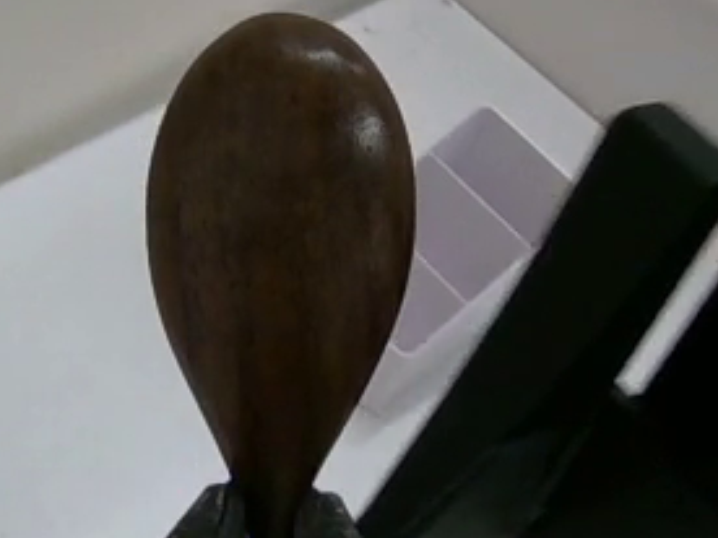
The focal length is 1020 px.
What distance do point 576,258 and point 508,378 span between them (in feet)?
0.070

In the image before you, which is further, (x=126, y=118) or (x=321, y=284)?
(x=126, y=118)

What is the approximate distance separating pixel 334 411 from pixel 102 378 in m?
0.517

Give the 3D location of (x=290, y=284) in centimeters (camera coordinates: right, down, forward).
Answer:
(-0.8, 0.2, 12.3)

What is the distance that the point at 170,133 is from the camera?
0.124 metres

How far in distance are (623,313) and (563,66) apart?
819mm

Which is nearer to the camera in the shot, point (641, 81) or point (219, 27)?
point (219, 27)

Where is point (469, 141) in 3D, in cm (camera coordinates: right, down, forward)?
(7.2, -8.2, 68.8)

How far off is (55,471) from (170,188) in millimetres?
494

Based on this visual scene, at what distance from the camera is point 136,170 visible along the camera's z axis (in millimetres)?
734

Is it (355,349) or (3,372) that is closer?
(355,349)

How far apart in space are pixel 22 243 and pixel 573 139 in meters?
0.487

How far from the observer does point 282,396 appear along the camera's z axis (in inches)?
5.08

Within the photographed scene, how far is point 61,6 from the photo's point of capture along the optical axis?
0.631 meters

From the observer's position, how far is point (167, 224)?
124 mm

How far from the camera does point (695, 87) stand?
87.5 centimetres

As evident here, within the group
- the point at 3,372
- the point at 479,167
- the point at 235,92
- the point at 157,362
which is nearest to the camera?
the point at 235,92

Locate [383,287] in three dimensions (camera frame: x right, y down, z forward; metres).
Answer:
(0.003, 0.002, 0.126)

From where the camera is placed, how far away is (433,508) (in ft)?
0.534

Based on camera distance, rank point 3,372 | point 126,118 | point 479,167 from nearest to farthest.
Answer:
1. point 3,372
2. point 479,167
3. point 126,118

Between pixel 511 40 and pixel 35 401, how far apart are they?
572 millimetres

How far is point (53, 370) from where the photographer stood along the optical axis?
615mm

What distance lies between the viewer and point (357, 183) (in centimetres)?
12.2
